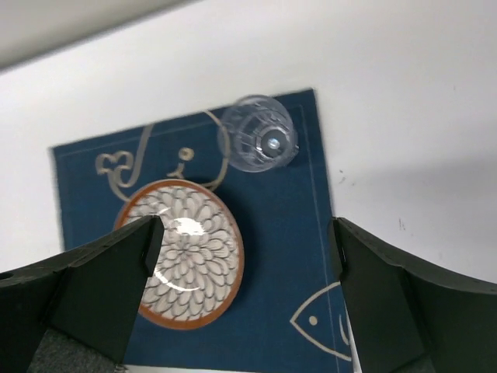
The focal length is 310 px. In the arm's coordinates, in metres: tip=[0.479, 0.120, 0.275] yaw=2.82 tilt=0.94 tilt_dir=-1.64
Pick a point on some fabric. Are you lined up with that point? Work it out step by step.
Fabric: pixel (283, 324)
Where the gripper would land, going straight down: (316, 204)
Offset right in the picture: about -0.043 m
Offset up in the picture: about -0.161 m
Picture right, in the arm's axes = (cos(yaw), sin(yaw)) = (cos(2.82), sin(2.82)) = (-0.949, 0.316)
Picture up, in the arm's axes = (-sin(yaw), cos(yaw)) = (-0.316, -0.949)
Move = offset right * picture right + offset up * picture up = -0.043 * (-0.949, 0.316) + (-0.161) * (-0.316, -0.949) = (0.092, 0.139) m
Goal = tip + move = (0.479, 0.120) + (0.092, 0.139) = (0.571, 0.259) m
Length of the move = sqrt(0.092^2 + 0.139^2) = 0.167 m
Lined up (within 0.02 m)? 0.167 >= 0.02, so no
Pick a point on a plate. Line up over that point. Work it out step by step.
Plate: pixel (194, 284)
Where the gripper would land, going straight down: (316, 204)
Offset right in the picture: about -0.173 m
Offset up in the picture: about -0.118 m
Picture right, in the arm's axes = (cos(yaw), sin(yaw)) = (cos(2.82), sin(2.82)) = (-0.949, 0.316)
Picture up, in the arm's axes = (-sin(yaw), cos(yaw)) = (-0.316, -0.949)
Move = offset right * picture right + offset up * picture up = -0.173 * (-0.949, 0.316) + (-0.118) * (-0.316, -0.949) = (0.201, 0.057) m
Goal = tip + move = (0.479, 0.120) + (0.201, 0.057) = (0.680, 0.177) m
Length of the move = sqrt(0.201^2 + 0.057^2) = 0.209 m
Lined up before moving (within 0.02 m)? 0.209 >= 0.02, so no
